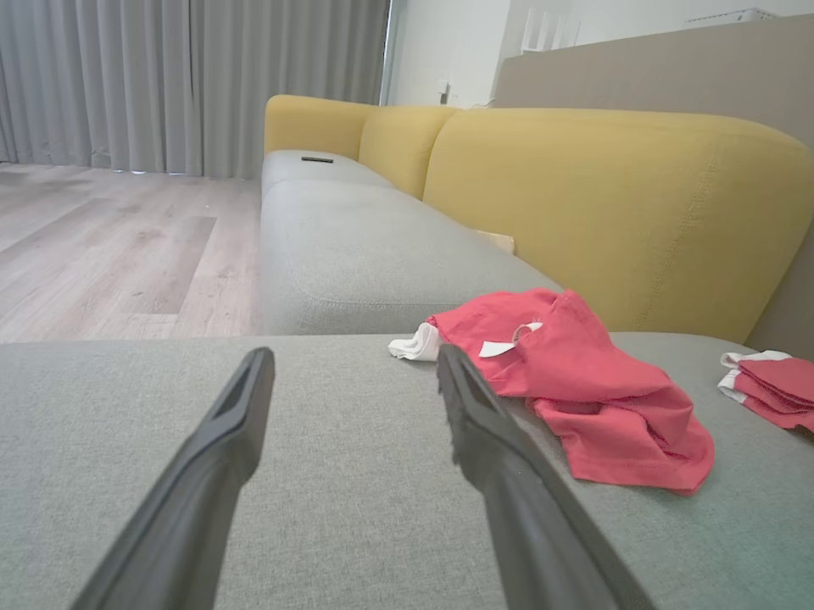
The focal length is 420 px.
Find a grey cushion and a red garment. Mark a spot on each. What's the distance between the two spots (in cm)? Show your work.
Grey cushion: pixel (373, 263), depth ≈ 73.7 cm
Red garment: pixel (610, 405), depth ≈ 31.8 cm
Difference across the image ≈ 23.6 cm
Depth difference = 73.7 - 31.8 = 41.9 cm
Straight-line distance = √(difference across the image² + depth difference²) = √(23.6² + 41.9²) = 48.1 cm
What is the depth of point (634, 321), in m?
0.738
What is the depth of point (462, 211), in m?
1.342
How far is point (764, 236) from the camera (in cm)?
66.8
